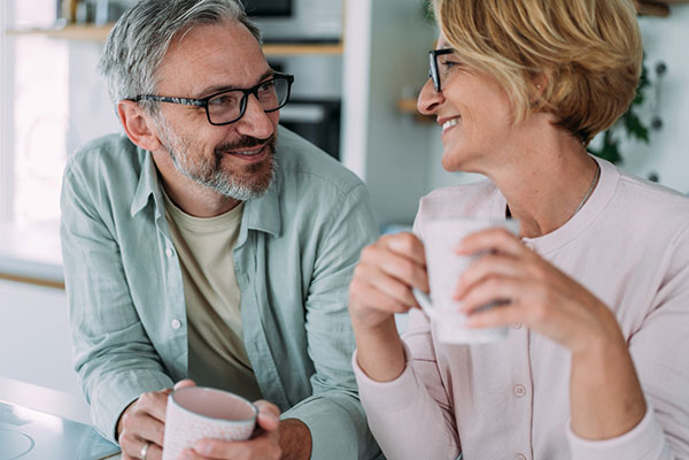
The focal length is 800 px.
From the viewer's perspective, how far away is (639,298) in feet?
3.37

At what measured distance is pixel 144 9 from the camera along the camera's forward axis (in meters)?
1.43

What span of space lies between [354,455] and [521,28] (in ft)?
2.15

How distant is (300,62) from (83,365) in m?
2.37

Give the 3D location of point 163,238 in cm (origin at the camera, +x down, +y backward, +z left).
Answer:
(2, -148, 34)

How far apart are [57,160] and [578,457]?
3970mm

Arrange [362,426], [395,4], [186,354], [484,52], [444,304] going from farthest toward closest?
1. [395,4]
2. [186,354]
3. [362,426]
4. [484,52]
5. [444,304]

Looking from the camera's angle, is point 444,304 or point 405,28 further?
point 405,28

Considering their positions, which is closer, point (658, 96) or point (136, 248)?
point (136, 248)

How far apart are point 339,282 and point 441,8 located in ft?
1.70

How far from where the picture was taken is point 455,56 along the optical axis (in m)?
1.08

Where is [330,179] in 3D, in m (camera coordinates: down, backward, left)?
(-0.09, -1.44, 0.03)

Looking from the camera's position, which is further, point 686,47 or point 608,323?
point 686,47

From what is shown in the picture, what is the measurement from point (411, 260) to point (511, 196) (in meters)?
0.36

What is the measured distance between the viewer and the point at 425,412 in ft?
3.58

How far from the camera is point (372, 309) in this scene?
94cm

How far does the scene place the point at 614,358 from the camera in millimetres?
780

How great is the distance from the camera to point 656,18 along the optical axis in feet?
8.48

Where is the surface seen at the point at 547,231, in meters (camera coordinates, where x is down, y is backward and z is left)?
(0.00, -1.13, -0.29)

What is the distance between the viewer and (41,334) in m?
1.93

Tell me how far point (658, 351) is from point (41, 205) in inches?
157

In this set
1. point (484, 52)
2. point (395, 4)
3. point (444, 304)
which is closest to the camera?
point (444, 304)

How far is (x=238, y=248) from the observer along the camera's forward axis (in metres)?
1.43
